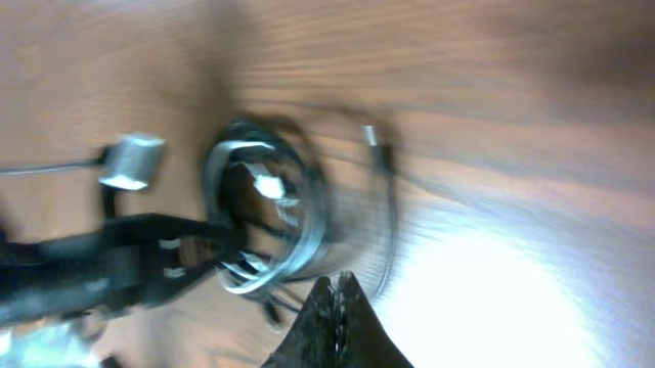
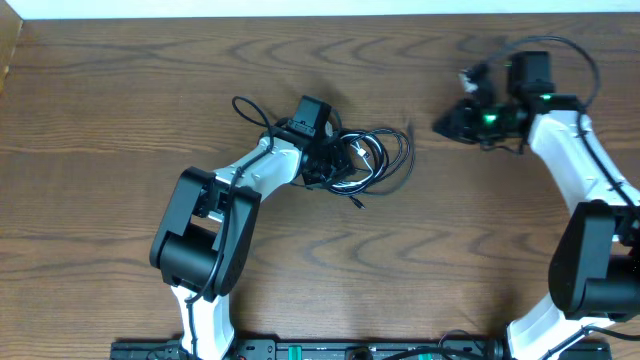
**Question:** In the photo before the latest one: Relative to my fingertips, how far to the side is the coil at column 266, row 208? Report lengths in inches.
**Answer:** left: 2.0

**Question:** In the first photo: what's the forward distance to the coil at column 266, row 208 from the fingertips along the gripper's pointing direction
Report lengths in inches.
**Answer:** 6.8

